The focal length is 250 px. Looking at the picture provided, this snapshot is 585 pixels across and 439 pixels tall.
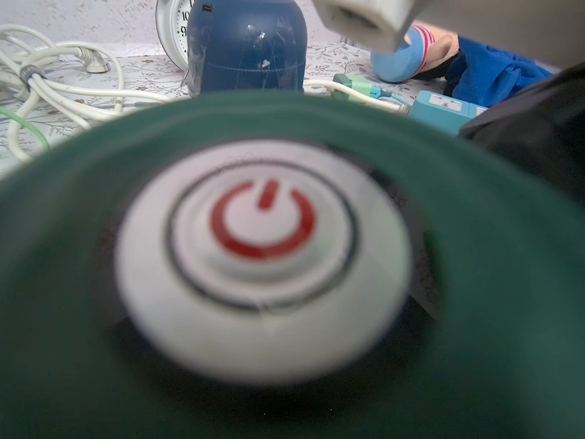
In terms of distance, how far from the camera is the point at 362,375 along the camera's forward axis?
0.208 ft

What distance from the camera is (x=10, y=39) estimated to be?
0.256m

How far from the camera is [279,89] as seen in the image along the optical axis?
0.534 ft

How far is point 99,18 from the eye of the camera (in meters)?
0.375

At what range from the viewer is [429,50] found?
1.289 ft

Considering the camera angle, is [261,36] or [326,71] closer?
[261,36]

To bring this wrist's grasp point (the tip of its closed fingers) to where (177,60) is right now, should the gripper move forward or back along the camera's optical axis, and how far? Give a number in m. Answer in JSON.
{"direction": "forward", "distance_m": 0.225}

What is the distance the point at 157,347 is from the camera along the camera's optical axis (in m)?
0.058

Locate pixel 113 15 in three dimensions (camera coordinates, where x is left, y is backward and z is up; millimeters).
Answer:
(303, -384, 325)

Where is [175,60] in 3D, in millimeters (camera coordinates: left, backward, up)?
(162, -321, 206)

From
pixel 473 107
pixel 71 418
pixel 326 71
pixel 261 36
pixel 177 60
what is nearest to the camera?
pixel 71 418

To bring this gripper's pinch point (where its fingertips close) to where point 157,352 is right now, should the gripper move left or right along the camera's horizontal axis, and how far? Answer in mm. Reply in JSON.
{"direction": "left", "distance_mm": 23}

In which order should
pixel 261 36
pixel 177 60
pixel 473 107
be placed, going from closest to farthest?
1. pixel 261 36
2. pixel 473 107
3. pixel 177 60

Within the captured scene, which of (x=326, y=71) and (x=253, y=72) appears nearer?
(x=253, y=72)

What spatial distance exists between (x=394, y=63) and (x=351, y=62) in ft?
0.366

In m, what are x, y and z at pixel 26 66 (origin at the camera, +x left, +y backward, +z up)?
(0.270, -0.220, 0.146)

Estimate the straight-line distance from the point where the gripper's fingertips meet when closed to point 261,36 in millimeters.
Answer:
158

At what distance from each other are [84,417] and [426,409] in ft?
0.243

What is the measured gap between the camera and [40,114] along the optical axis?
0.748ft

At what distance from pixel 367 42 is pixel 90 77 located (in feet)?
1.338

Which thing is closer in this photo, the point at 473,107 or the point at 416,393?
the point at 416,393

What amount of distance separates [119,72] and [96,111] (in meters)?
0.134

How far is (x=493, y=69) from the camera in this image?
1.086ft

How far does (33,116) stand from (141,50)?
27.6 cm

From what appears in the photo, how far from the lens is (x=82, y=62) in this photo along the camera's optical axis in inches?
12.31

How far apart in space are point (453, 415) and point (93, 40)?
1.959 feet

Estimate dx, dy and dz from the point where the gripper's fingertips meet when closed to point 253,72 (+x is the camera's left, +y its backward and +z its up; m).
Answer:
(0.015, -0.055, 0.135)
